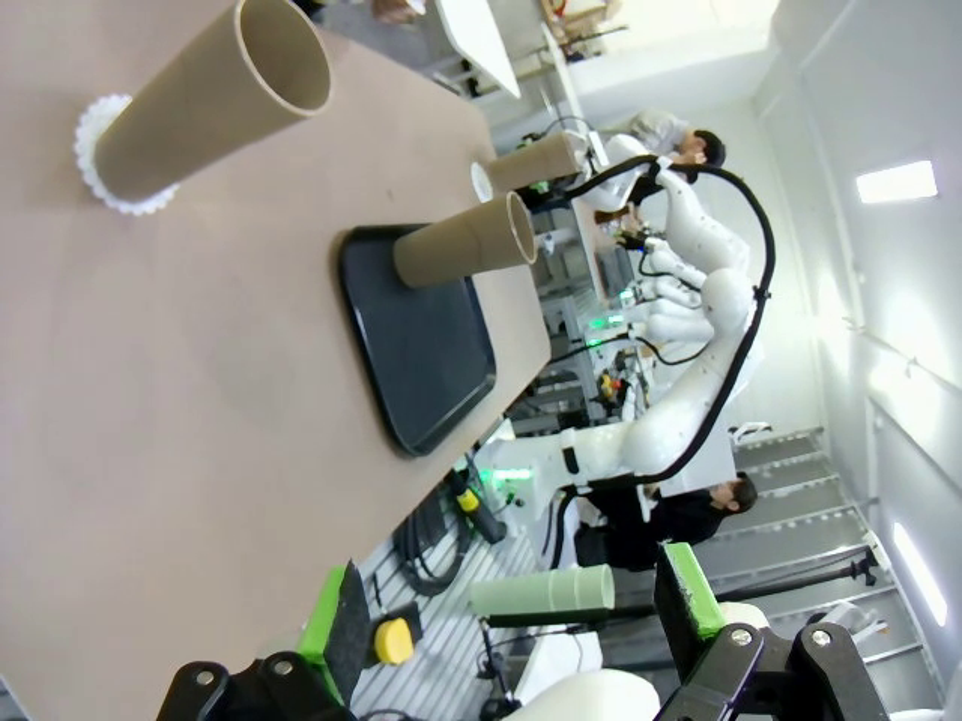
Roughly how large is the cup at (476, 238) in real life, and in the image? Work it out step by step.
Actual size ~ 17.0 cm
Endpoints: (394, 256), (531, 226)
Apparent size = sqrt((531 - 394)**2 + (256 - 226)**2) = 140 px
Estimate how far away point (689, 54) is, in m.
3.293
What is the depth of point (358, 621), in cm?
11.9
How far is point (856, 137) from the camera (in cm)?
267.9
